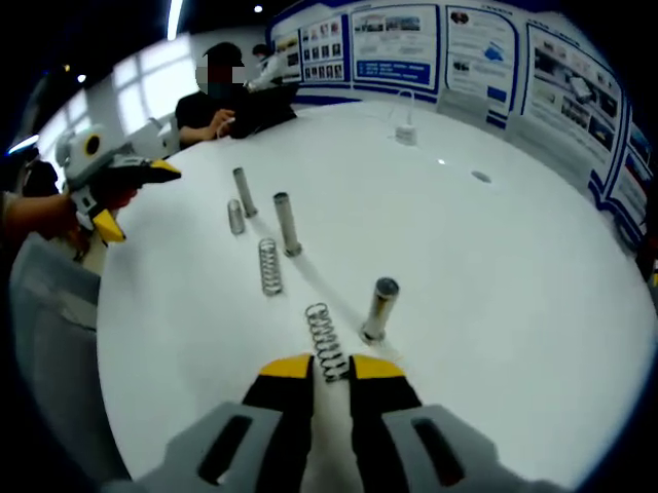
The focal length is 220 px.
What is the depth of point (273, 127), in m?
0.51
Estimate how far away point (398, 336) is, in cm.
13.3
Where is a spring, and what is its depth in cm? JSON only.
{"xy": [334, 365], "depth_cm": 12.3}
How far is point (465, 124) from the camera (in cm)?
63.3
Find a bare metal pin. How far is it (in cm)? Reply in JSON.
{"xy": [282, 200], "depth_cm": 14.6}
